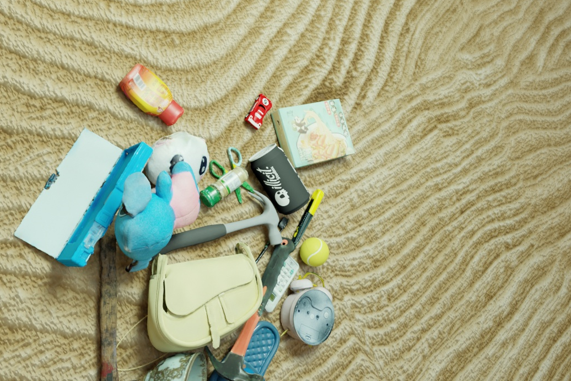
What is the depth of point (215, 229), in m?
1.023
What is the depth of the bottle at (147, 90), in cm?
101.3
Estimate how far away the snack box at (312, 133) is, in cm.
121.1
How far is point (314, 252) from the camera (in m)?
1.107
